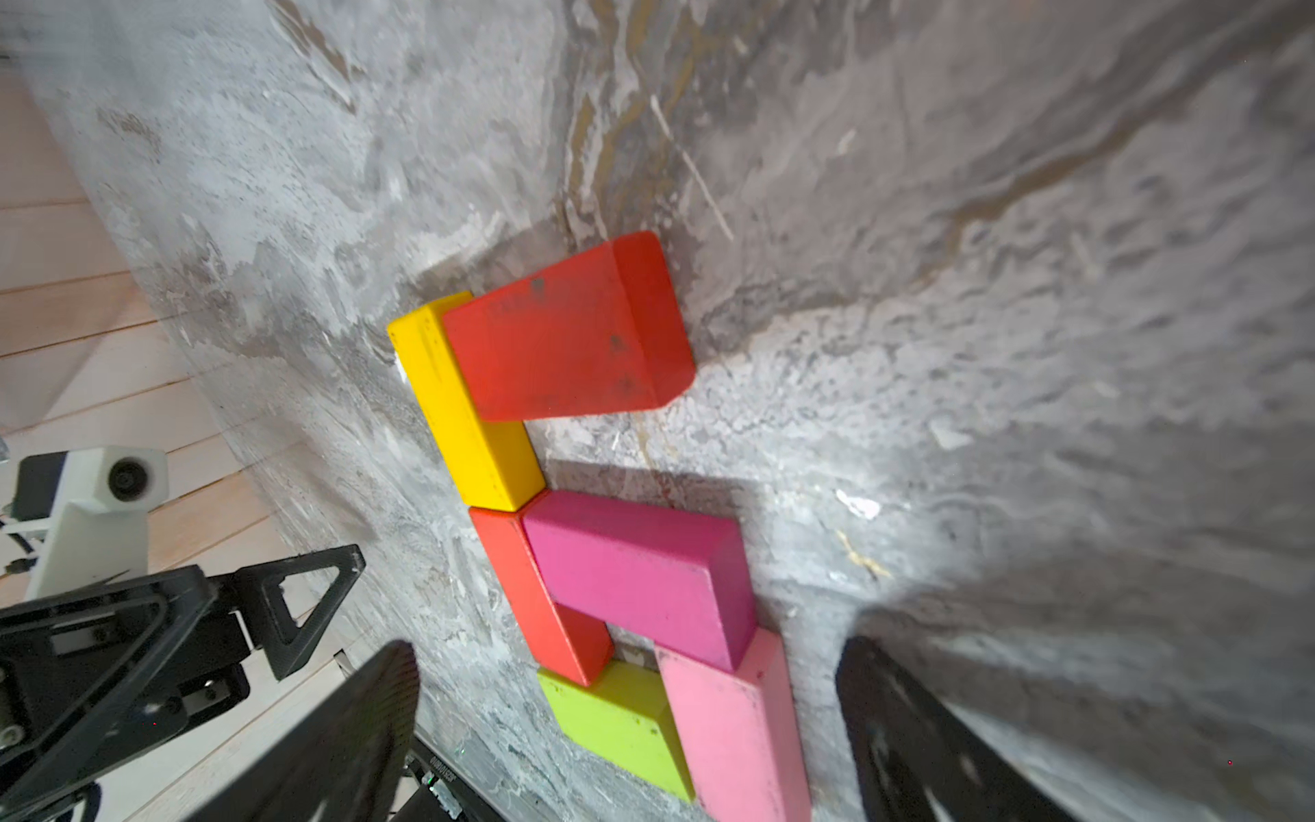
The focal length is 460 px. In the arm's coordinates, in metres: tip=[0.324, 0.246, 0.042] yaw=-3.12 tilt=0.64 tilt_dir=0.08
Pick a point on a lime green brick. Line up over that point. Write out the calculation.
Lime green brick: pixel (614, 717)
Where the gripper would land: (675, 613)
Error right in the image ~ -0.020 m
Error up in the image ~ -0.064 m
Image right, in the arm's axes = (cos(yaw), sin(yaw)) = (cos(-3.12), sin(-3.12)) = (-1.000, -0.022)
Image up, in the arm's axes = (-sin(yaw), cos(yaw)) = (0.022, -1.000)
Move = error right * image right + error up * image up = -0.020 * (-1.000, -0.022) + (-0.064) * (0.022, -1.000) = (0.019, 0.064) m
Target = tip + move = (0.324, 0.246) + (0.019, 0.064) = (0.343, 0.310) m
Length of the move = sqrt(0.019**2 + 0.064**2) = 0.067 m
Lined up already (within 0.02 m)? 0.067 >= 0.02, so no
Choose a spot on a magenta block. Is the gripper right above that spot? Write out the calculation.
Magenta block: pixel (646, 566)
Where the gripper would land: (675, 613)
Error right in the image ~ -0.008 m
Error up in the image ~ 0.009 m
Image right, in the arm's axes = (cos(yaw), sin(yaw)) = (cos(-3.12), sin(-3.12)) = (-1.000, -0.022)
Image up, in the arm's axes = (-sin(yaw), cos(yaw)) = (0.022, -1.000)
Move = error right * image right + error up * image up = -0.008 * (-1.000, -0.022) + 0.009 * (0.022, -1.000) = (0.008, -0.009) m
Target = tip + move = (0.324, 0.246) + (0.008, -0.009) = (0.332, 0.237) m
Length of the move = sqrt(0.008**2 + (-0.009)**2) = 0.012 m
Lined up (within 0.02 m)? 0.012 < 0.02, so yes
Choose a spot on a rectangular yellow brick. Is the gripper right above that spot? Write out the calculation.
Rectangular yellow brick: pixel (490, 460)
Where the gripper would land: (675, 613)
Error right in the image ~ -0.063 m
Error up in the image ~ 0.013 m
Image right, in the arm's axes = (cos(yaw), sin(yaw)) = (cos(-3.12), sin(-3.12)) = (-1.000, -0.022)
Image up, in the arm's axes = (-sin(yaw), cos(yaw)) = (0.022, -1.000)
Move = error right * image right + error up * image up = -0.063 * (-1.000, -0.022) + 0.013 * (0.022, -1.000) = (0.063, -0.012) m
Target = tip + move = (0.324, 0.246) + (0.063, -0.012) = (0.387, 0.234) m
Length of the move = sqrt(0.063**2 + (-0.012)**2) = 0.064 m
Lined up (within 0.02 m)? 0.064 >= 0.02, so no
